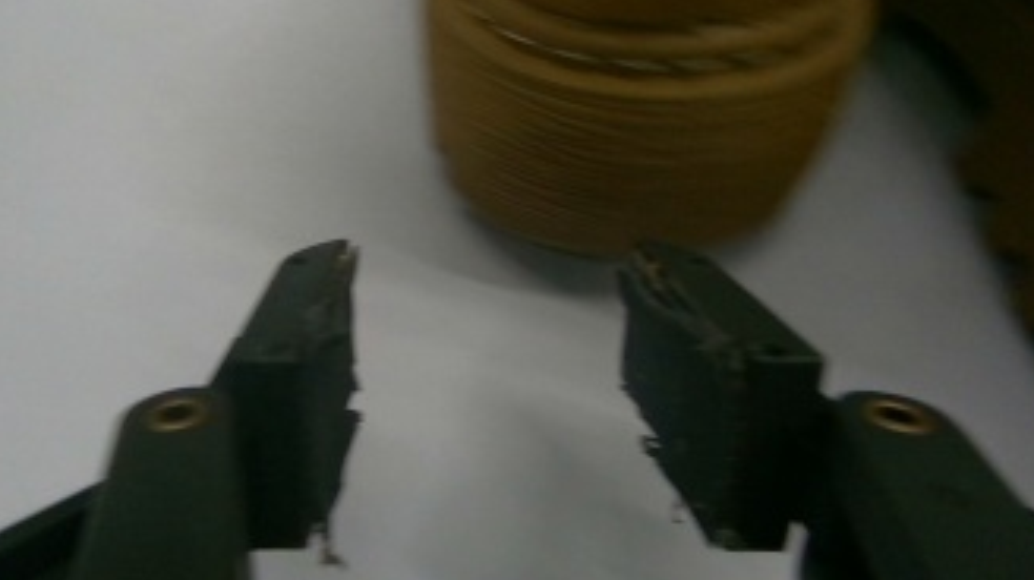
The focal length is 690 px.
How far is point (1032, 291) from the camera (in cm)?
12.9
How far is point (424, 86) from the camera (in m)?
0.182
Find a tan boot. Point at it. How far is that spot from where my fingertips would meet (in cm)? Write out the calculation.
Where the fingertips would meet: at (484, 294), depth: about 11.2 cm
Tan boot: at (650, 1), depth: about 10.7 cm
Ahead = object depth - fingertip depth = 10.7 - 11.2 = -0.5 cm
Right of the fingertips: about 2.6 cm
Down from the fingertips: about -4.6 cm
Straight-line distance = sqrt(ahead^2 + right^2 + down^2) = sqrt((-0.5)^2 + 2.6^2 + (-4.6)^2) = 5.3 cm
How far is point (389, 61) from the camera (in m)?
0.188
